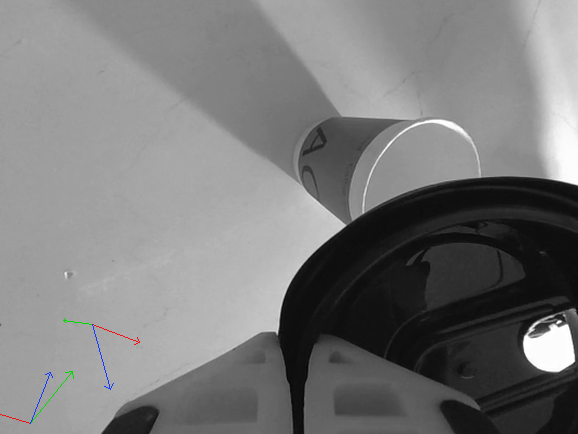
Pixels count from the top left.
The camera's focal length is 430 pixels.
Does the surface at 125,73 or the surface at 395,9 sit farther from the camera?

the surface at 395,9

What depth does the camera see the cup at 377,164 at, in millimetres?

224 millimeters

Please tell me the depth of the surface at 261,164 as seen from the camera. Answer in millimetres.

312 millimeters

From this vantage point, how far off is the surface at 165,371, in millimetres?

333 millimeters

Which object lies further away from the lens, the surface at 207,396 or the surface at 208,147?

the surface at 208,147

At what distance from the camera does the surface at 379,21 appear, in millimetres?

316 millimeters

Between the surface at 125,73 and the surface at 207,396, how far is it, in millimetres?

233 millimeters

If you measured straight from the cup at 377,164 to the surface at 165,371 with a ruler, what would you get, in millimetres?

233 millimeters

